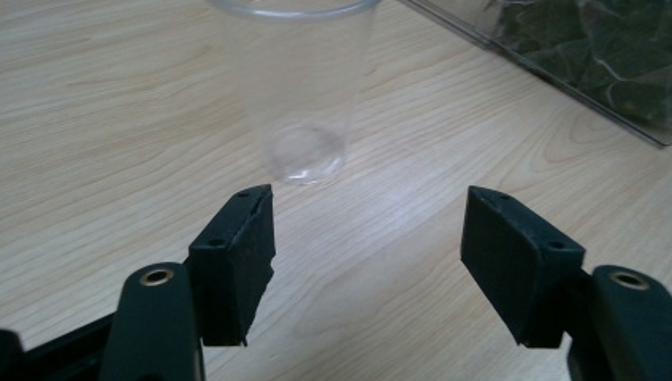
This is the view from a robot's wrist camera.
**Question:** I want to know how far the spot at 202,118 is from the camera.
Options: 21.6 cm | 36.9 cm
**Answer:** 21.6 cm

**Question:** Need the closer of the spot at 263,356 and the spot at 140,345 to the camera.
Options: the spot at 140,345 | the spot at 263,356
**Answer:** the spot at 140,345

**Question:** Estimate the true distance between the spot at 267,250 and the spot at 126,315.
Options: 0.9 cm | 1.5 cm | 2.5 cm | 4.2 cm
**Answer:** 4.2 cm

